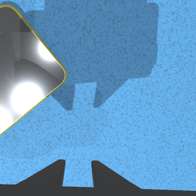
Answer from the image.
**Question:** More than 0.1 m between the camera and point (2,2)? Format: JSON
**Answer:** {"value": true}

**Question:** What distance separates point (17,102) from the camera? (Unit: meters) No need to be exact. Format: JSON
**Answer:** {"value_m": 0.19}

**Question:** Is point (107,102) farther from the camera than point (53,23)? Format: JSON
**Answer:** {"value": true}

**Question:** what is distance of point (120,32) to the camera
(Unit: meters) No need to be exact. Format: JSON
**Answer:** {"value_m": 0.21}

